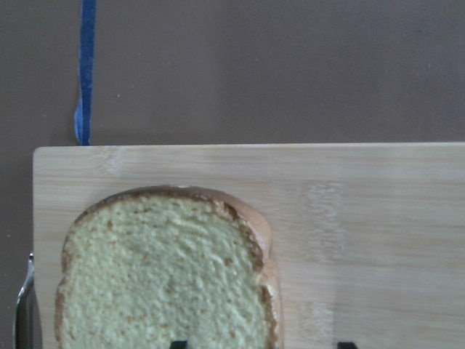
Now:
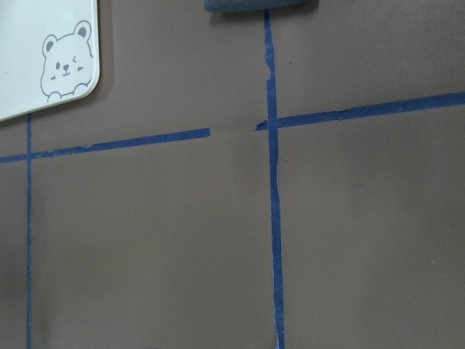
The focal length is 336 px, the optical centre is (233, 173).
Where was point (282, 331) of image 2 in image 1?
[88, 85]
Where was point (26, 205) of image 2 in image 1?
out of view
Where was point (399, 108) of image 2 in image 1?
out of view
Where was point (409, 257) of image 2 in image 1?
out of view
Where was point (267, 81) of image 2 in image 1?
out of view
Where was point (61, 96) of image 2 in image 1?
out of view
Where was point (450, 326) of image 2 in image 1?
[329, 36]
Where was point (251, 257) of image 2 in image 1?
out of view
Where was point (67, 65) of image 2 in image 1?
out of view
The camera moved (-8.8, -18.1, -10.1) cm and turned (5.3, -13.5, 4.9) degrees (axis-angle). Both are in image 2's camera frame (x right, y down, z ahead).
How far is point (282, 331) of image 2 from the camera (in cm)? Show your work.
Same point in image 1: (88, 85)
Lens distortion: small
Without the rotation = (88, 85) rotated by (-5.3, 13.5, -4.9) degrees = (171, 131)
Shift in y = 131 - 331 = -200 px
Pixels from centre = 131 - 173 = -42 px
Depth = (focal length * move down - pixels from centre * move ahead) / shift = (336 * (-18.1) - (-42) * (-10.1)) / (-200) = (-6081.6 - 424.2) / (-200) = -6505.8 / (-200) = 32.5 cm
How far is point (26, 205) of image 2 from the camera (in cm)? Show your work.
Same point in image 1: out of view, so can't triangulate
Estimated depth ~ 51.4 cm
